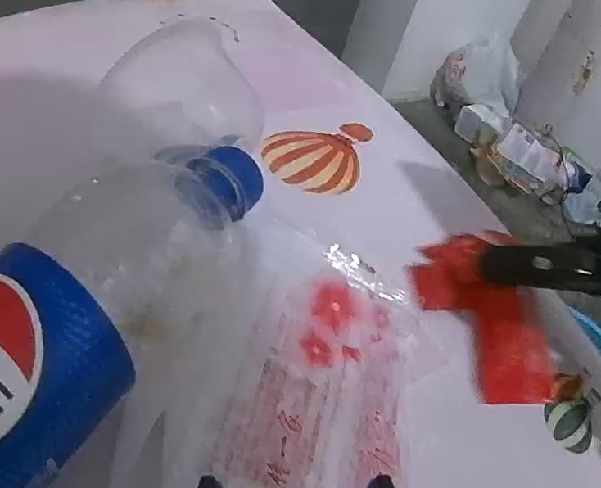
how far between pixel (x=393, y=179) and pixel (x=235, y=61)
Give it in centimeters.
About 15.3 centimeters
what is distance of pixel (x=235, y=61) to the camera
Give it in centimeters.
About 35.3 centimeters
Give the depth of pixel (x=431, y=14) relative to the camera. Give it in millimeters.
About 1264 millimeters
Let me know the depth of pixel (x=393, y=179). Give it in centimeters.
About 29.0 centimeters
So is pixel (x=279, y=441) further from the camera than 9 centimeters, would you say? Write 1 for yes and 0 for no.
1
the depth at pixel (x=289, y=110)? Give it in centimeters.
About 31.7 centimeters
